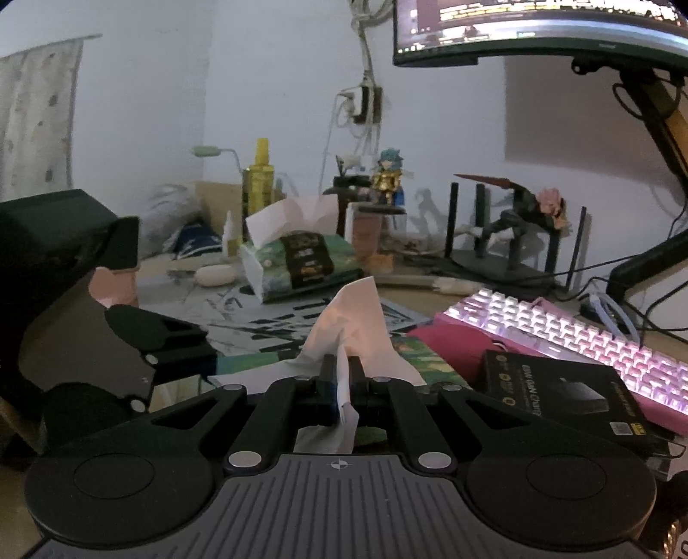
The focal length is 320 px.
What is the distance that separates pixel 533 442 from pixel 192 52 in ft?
7.207

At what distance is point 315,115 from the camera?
3.088ft

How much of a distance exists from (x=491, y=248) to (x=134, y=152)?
1.857m

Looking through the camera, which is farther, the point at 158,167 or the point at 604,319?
the point at 158,167

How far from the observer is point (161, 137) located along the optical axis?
151.1cm

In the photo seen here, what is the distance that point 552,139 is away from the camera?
44.6 cm

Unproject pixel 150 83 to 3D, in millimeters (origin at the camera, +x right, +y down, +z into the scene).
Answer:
(-1108, -1198, 1336)

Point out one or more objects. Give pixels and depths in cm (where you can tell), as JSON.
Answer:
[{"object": "black charger box", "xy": [559, 396], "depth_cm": 16.9}, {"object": "pack", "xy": [413, 353]}, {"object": "white tissue", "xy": [353, 318]}]

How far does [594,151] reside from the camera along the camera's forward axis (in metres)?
0.387

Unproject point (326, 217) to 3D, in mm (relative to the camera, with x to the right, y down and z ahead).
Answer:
(-20, -94, 412)

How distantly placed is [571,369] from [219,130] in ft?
5.906

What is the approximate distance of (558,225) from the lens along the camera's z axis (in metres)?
0.459

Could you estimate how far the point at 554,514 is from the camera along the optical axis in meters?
0.035

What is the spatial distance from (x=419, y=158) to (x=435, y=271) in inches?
13.33

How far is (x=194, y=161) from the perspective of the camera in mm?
1688

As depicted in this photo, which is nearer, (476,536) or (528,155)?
(476,536)

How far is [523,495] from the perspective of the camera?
0.042 m

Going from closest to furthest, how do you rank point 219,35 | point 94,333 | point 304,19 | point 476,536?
1. point 476,536
2. point 94,333
3. point 304,19
4. point 219,35
